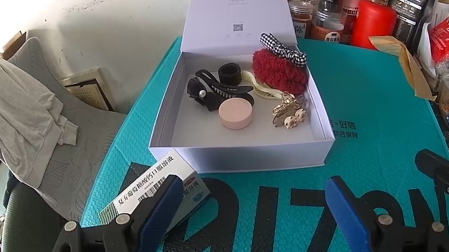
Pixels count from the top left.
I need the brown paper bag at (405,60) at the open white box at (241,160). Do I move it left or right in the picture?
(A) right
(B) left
B
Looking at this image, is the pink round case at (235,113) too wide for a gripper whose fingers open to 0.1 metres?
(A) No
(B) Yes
A
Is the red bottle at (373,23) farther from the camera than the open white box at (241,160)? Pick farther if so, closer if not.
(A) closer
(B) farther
B
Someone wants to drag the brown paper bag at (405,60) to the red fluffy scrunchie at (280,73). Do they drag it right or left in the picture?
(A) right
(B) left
B
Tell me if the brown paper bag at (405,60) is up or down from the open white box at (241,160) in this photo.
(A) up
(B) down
A
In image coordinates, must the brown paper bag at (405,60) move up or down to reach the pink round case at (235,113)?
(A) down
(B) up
A
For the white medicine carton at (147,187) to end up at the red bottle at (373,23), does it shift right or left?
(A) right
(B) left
A
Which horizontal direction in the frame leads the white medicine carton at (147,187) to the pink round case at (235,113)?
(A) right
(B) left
A
